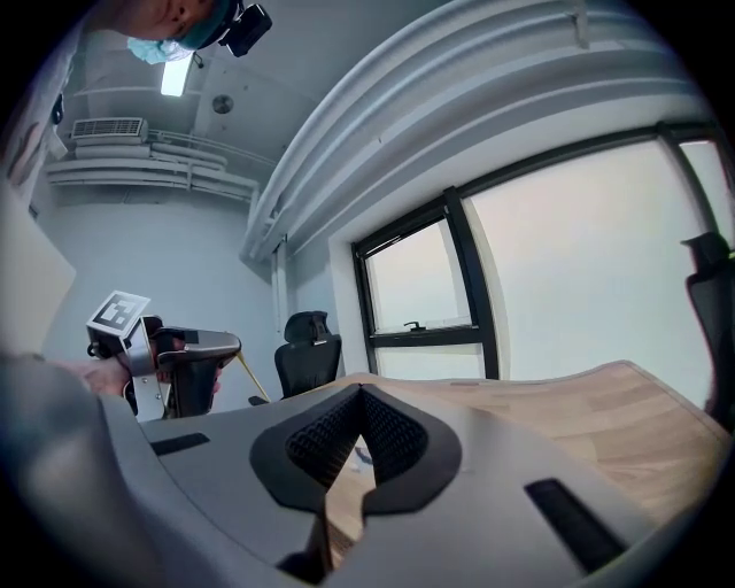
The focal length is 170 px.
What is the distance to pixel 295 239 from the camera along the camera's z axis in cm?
161.1

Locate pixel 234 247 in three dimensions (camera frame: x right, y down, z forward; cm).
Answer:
(-143.3, -52.6, 159.7)

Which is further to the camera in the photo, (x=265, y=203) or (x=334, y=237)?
(x=334, y=237)

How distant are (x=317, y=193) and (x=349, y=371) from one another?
4.030 ft

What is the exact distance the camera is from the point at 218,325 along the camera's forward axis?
1.34 metres

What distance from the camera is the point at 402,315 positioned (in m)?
1.23

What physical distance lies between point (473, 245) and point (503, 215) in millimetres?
265

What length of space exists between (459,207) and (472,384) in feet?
2.97

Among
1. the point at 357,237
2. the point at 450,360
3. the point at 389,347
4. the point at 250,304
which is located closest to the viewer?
the point at 450,360

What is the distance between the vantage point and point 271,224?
58.60 inches

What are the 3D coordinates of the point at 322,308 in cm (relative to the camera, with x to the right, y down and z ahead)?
(-34.9, 10.2, 135.0)

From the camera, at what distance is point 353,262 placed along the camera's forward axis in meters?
1.44

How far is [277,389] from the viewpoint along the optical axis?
5.087 ft

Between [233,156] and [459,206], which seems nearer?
[459,206]

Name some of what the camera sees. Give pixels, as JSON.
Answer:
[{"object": "thin yellowish stick", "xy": [254, 378]}]

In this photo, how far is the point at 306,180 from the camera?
94.3 cm

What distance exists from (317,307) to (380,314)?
1.716 ft

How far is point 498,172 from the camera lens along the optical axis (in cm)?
70.5
